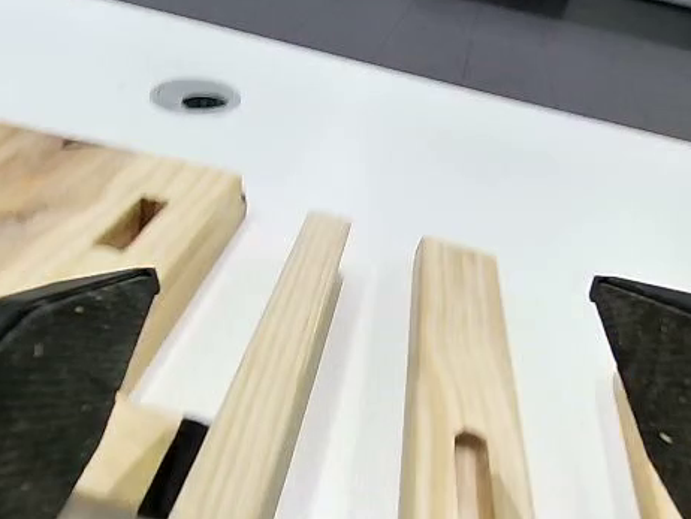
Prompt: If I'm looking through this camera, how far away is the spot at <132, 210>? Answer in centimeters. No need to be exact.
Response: about 21 centimetres

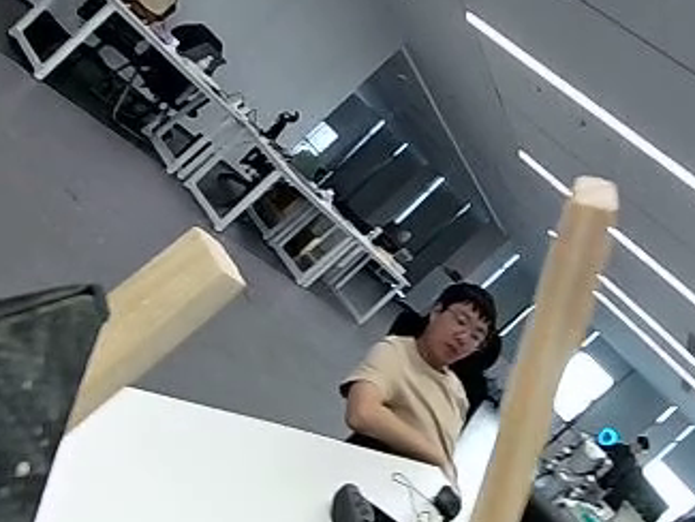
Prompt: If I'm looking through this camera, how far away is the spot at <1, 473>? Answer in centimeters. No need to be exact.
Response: about 8 centimetres

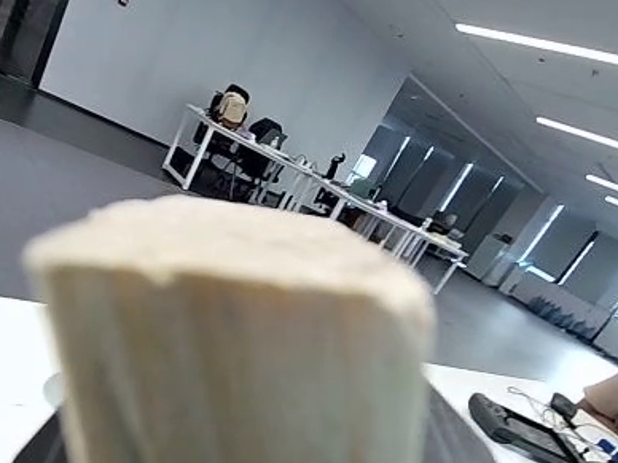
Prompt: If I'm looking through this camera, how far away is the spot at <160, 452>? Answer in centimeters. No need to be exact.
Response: about 5 centimetres

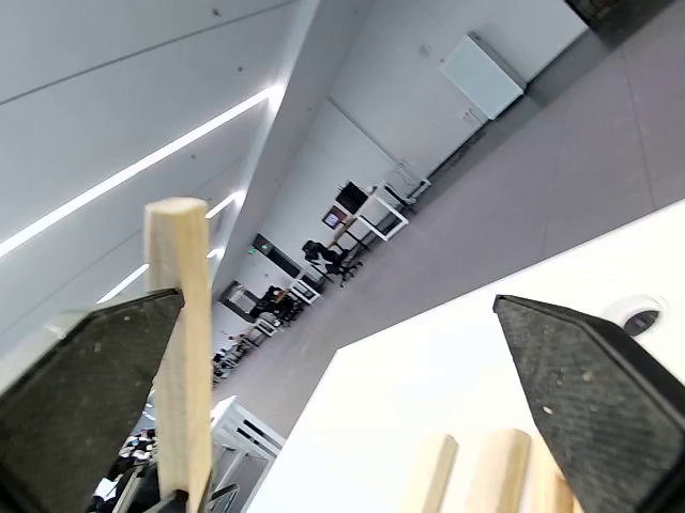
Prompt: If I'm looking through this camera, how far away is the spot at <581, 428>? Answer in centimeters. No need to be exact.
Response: about 6 centimetres

